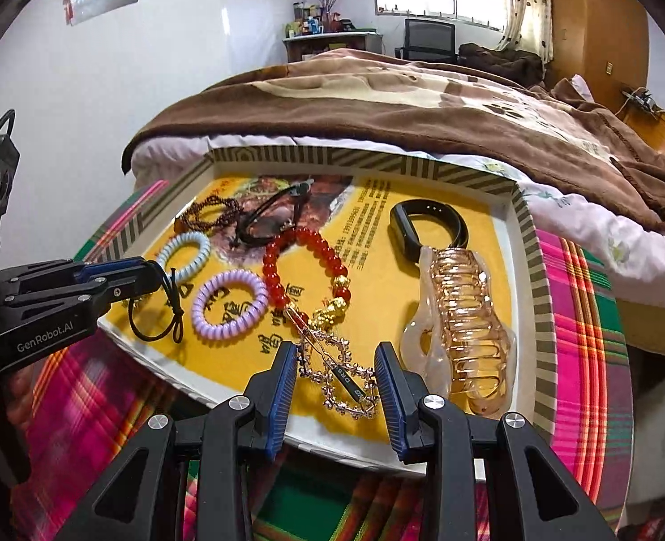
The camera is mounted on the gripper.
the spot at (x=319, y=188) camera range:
25.4 cm
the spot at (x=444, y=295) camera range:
11.2 cm
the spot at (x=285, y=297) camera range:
16.5 cm
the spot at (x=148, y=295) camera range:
18.6 cm
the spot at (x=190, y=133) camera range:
51.8 cm
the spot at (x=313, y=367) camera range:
13.7 cm
